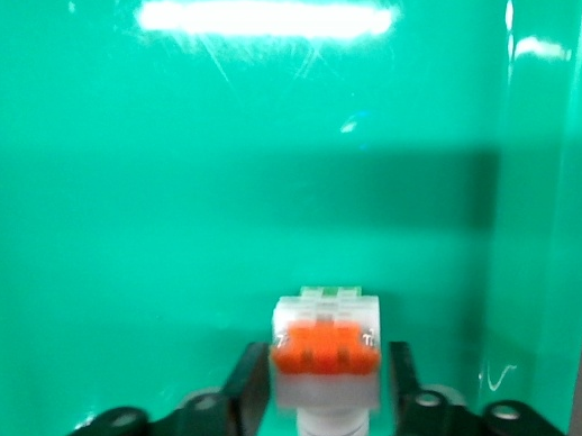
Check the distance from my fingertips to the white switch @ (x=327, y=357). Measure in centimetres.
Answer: 2.6 centimetres
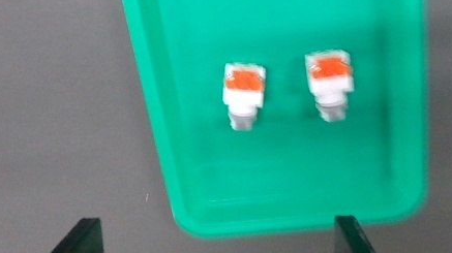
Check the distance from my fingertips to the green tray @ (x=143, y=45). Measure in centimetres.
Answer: 24.9 centimetres
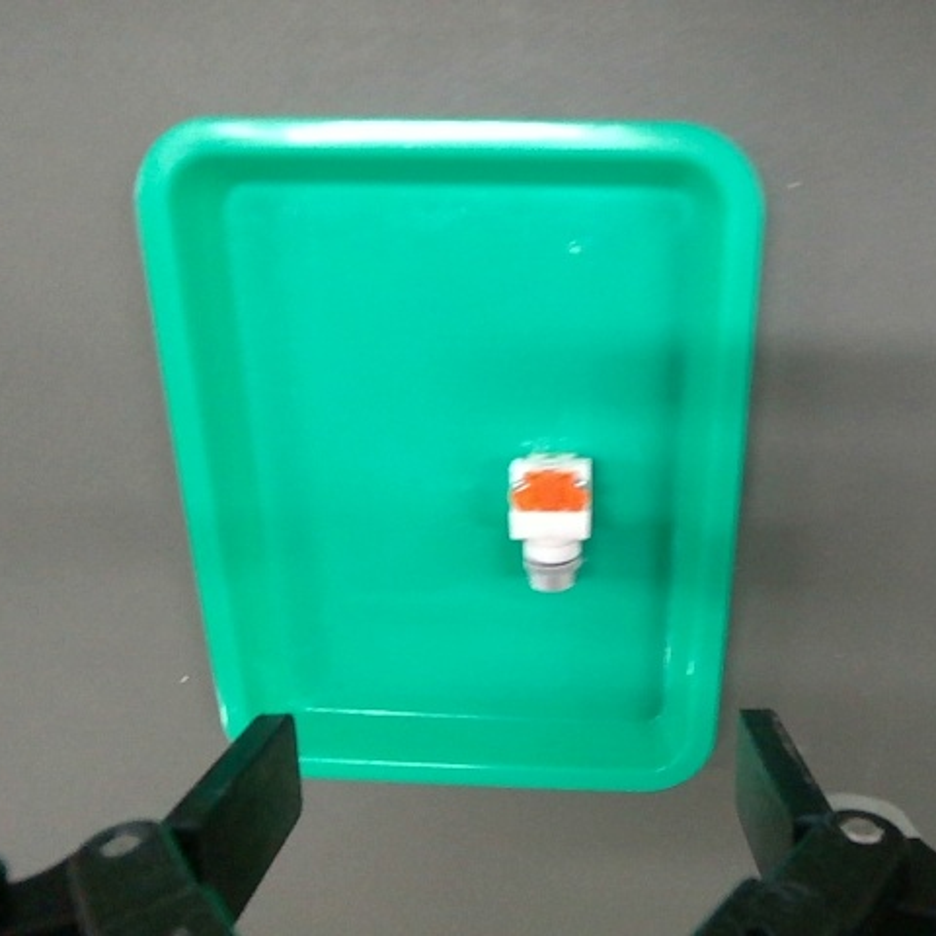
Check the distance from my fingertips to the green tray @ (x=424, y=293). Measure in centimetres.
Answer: 24.7 centimetres
